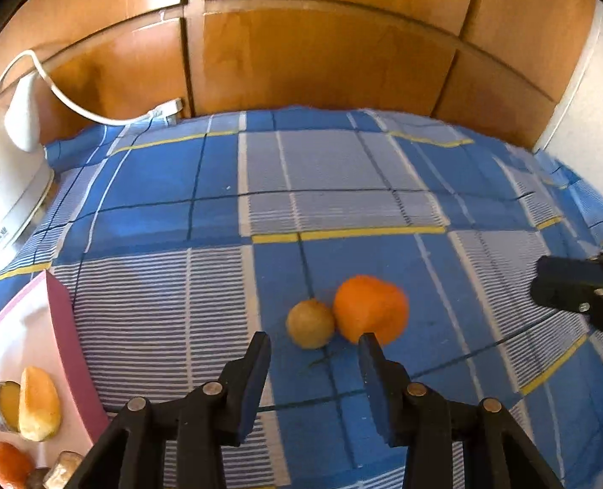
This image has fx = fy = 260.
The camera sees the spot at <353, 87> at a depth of 33.0 centimetres.
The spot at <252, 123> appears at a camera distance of 28.2 centimetres.
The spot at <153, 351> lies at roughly 12.4 centimetres from the camera.
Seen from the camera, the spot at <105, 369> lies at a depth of 11.0 centimetres.
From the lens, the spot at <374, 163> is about 25.4 centimetres away.
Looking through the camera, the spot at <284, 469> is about 9.4 centimetres away.
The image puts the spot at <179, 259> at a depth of 16.4 centimetres.
